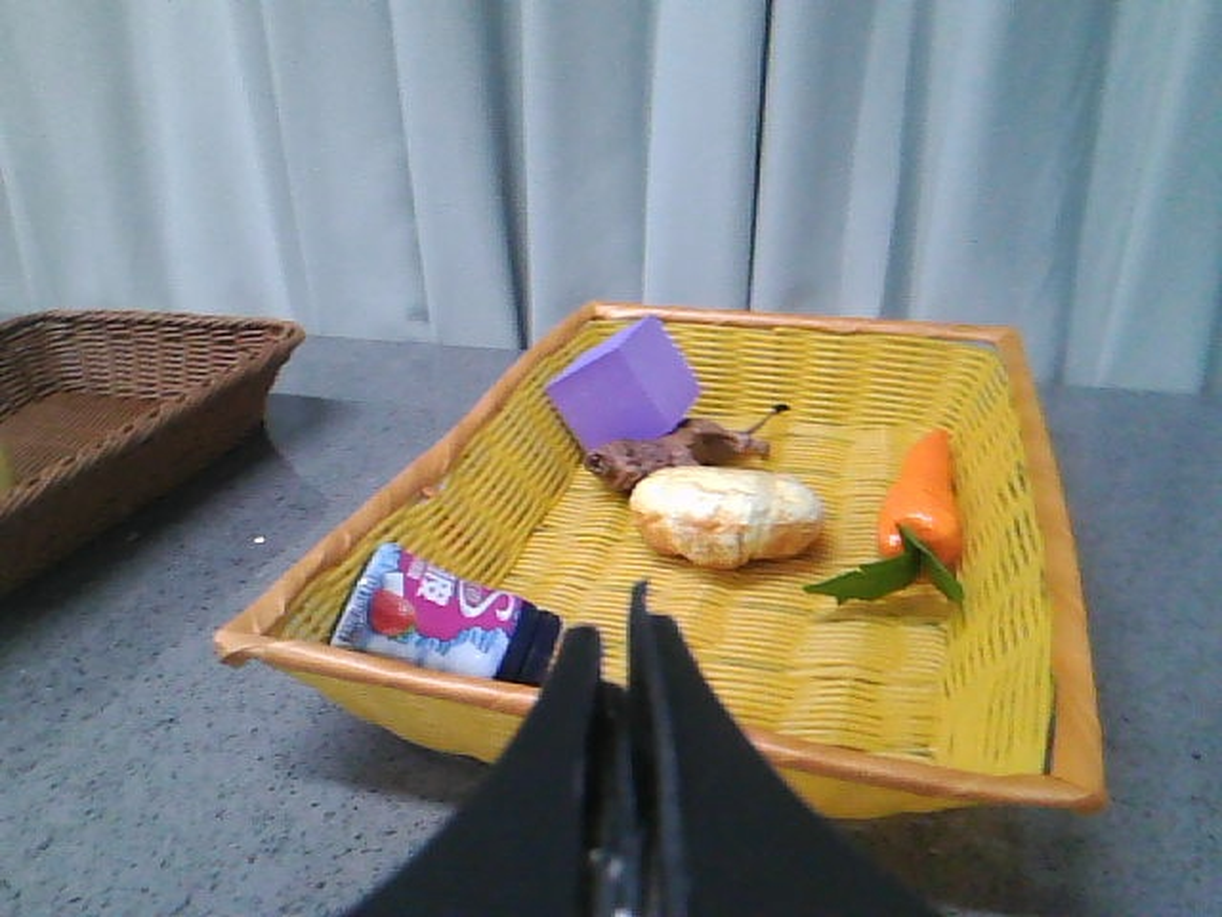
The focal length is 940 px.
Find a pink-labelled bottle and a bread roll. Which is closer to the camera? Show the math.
Pink-labelled bottle: pixel (442, 618), depth ≈ 34.9 cm
Bread roll: pixel (728, 514), depth ≈ 44.6 cm
Depths: 34.9 < 44.6
Closer to the camera: pink-labelled bottle
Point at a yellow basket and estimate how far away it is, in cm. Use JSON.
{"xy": [841, 681], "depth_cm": 39.8}
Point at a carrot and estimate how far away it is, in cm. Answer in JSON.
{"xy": [919, 495], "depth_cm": 46.2}
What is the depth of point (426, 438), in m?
0.65
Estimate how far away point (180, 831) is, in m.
0.34
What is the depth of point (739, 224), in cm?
72.5
